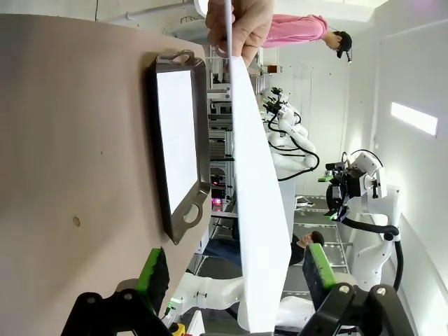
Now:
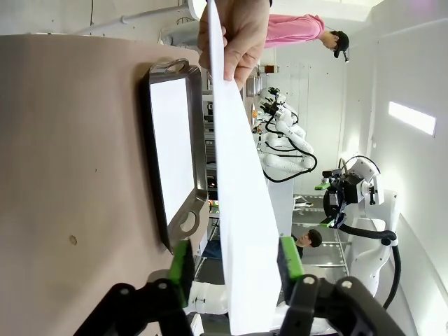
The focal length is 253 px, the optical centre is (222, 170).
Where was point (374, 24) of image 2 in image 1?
[376, 25]
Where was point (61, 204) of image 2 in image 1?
[66, 184]
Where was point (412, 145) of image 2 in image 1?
[414, 145]
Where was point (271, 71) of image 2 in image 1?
[274, 71]
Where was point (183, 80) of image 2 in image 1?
[188, 72]
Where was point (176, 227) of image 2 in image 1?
[179, 217]
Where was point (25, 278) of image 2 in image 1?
[26, 257]
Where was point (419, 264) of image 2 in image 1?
[420, 264]
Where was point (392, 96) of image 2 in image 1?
[394, 97]
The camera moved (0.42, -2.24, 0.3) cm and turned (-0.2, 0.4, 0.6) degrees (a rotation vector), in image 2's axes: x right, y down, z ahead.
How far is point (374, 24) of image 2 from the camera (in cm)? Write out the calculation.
Same point in image 1: (376, 25)
Lens distortion: too large to triangulate
Depth ≈ 275.3 cm
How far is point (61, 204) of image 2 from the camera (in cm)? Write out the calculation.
Same point in image 1: (66, 184)
Lens distortion: too large to triangulate
Depth ≈ 25.2 cm
